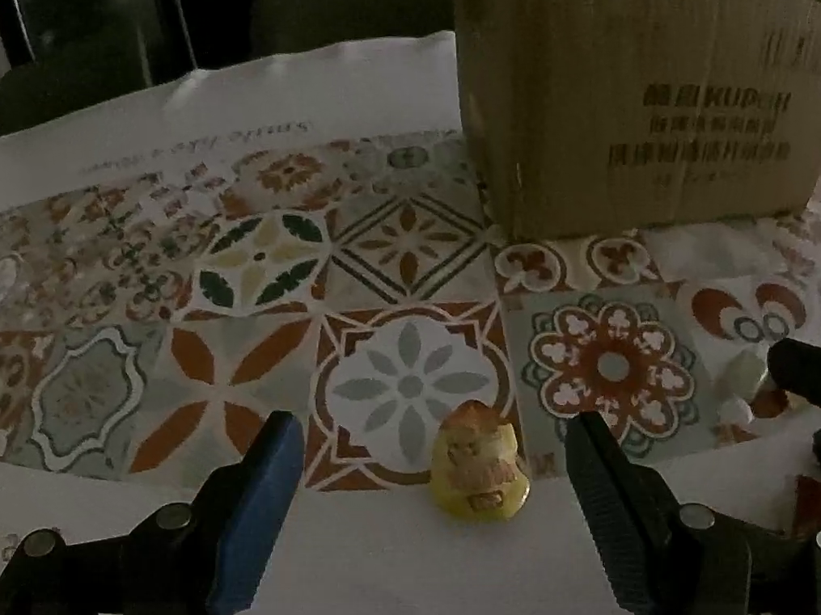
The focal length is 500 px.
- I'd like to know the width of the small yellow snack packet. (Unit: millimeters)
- 31 mm
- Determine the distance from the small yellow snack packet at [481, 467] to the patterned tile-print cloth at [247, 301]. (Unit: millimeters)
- 159 mm
